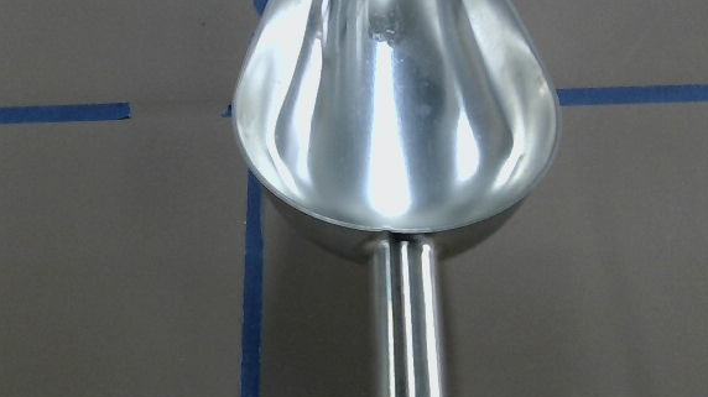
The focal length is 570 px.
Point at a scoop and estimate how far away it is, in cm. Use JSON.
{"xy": [397, 106], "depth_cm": 17.2}
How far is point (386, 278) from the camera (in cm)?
13.7
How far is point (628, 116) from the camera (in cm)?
31.2
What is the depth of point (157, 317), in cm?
29.0
